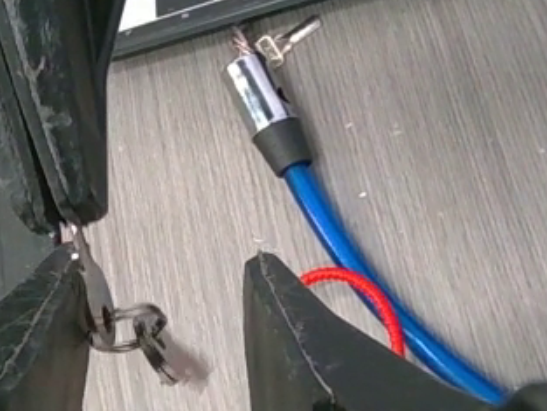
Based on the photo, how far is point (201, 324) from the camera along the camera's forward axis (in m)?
0.379

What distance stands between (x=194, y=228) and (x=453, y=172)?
0.428 ft

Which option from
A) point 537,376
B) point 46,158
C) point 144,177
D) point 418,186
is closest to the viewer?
point 46,158

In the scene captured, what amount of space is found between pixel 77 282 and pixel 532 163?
0.257 m

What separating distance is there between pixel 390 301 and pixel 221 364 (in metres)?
0.091

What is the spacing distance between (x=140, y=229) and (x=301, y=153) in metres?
0.103

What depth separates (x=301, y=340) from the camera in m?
0.098

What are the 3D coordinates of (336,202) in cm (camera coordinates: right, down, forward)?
(2.8, -0.2, 36.4)

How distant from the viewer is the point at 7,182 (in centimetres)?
11.3

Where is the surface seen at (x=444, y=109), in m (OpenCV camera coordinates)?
(0.076, -0.044, 0.353)

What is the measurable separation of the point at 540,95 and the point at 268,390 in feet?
0.890

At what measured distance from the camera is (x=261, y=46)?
390mm

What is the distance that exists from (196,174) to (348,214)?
0.279 feet

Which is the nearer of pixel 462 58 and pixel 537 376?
pixel 537 376

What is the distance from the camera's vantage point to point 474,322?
13.08 inches

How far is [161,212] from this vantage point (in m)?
0.399

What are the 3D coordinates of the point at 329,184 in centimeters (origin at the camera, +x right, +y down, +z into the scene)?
(2.5, -1.0, 36.7)

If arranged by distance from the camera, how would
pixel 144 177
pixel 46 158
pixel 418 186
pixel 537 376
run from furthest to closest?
pixel 144 177, pixel 418 186, pixel 537 376, pixel 46 158

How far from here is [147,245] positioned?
399 millimetres

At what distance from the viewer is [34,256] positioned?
0.426m

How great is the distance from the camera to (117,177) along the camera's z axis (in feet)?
1.360

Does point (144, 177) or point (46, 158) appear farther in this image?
point (144, 177)
